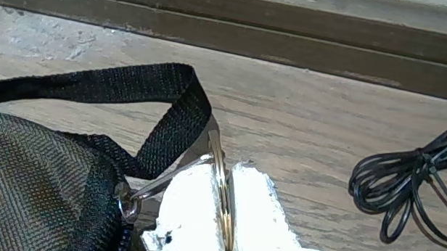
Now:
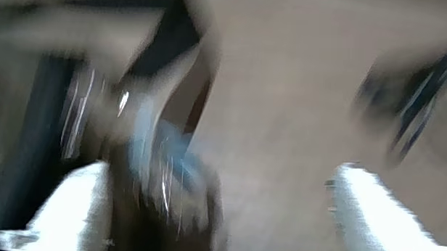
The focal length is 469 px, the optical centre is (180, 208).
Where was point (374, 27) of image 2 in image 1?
[361, 117]
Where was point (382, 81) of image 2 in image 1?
[370, 168]
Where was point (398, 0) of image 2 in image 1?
[383, 93]
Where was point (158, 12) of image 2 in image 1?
[161, 101]
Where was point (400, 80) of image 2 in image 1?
[387, 167]
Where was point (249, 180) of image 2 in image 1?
out of view
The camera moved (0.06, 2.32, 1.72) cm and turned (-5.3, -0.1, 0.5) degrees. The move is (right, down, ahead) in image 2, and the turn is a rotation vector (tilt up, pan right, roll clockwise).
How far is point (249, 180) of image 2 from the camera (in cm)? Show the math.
In image 1: out of view, so can't triangulate
Depth by eye ≈ 28.5 cm
